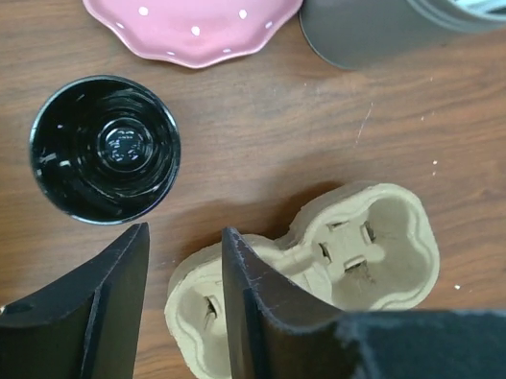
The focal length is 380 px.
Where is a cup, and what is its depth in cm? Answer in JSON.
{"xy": [106, 148], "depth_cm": 30.3}
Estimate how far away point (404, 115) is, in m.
0.350
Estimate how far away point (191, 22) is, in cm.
31.5
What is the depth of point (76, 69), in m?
0.321
